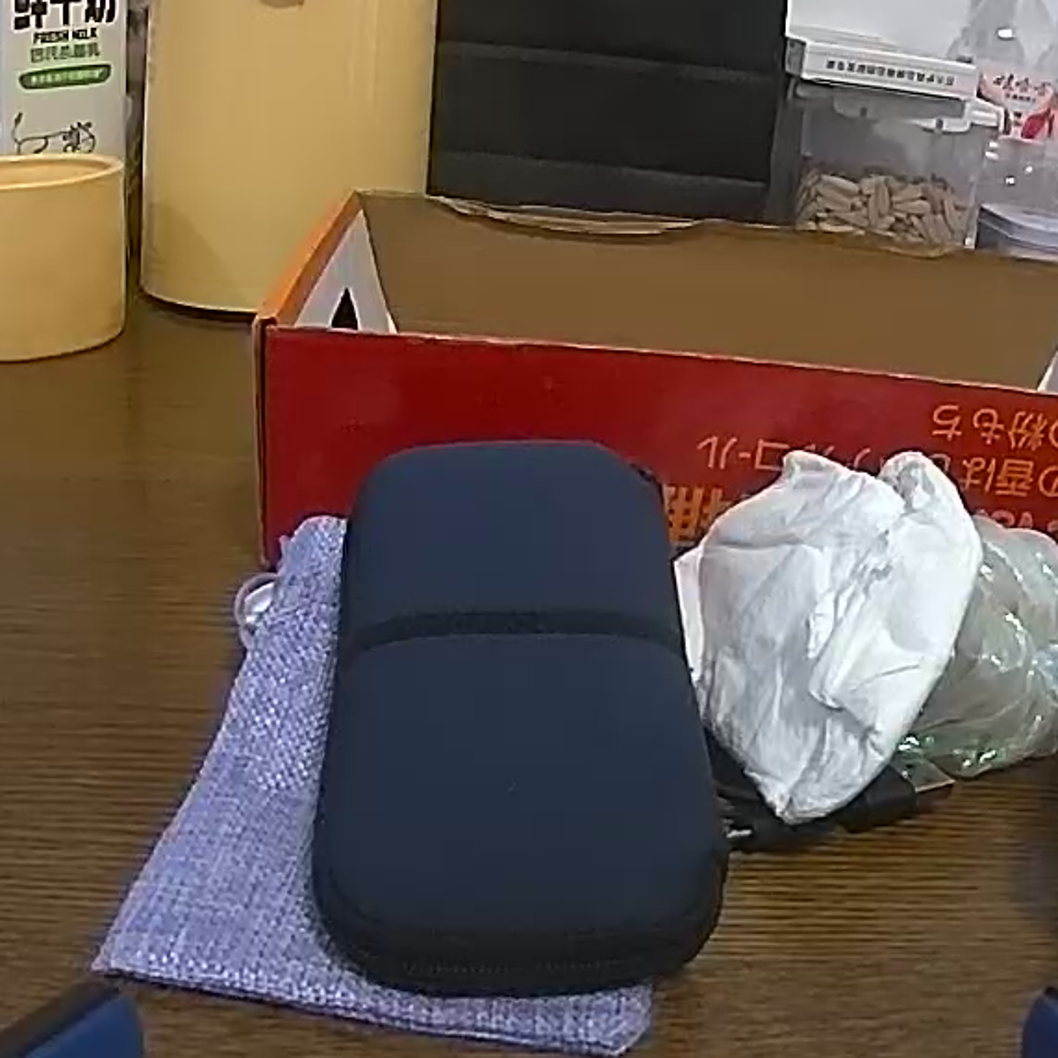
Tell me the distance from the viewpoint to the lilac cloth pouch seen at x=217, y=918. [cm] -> 24.3 cm
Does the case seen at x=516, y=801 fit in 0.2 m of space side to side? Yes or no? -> yes
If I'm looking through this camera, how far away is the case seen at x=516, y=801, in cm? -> 24.5 cm
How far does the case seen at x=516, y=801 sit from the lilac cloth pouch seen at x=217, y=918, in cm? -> 5.9 cm
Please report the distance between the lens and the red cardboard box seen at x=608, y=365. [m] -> 0.354 m
